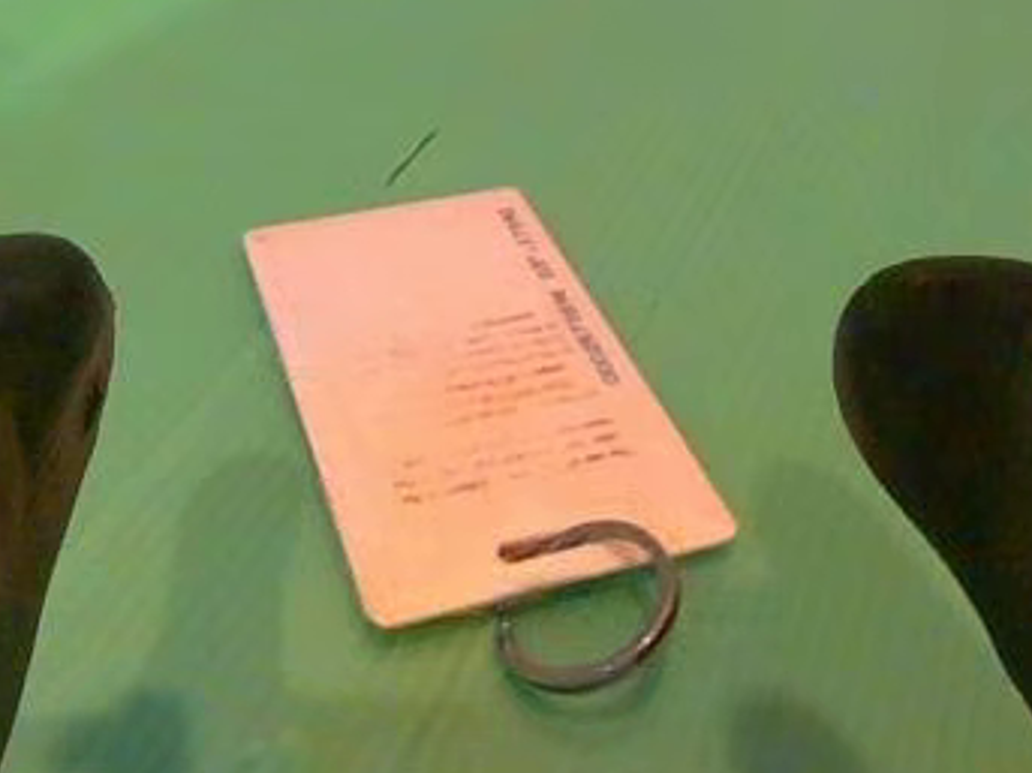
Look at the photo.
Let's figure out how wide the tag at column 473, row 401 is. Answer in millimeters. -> 53 mm
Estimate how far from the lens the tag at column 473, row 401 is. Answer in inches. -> 7.4 in
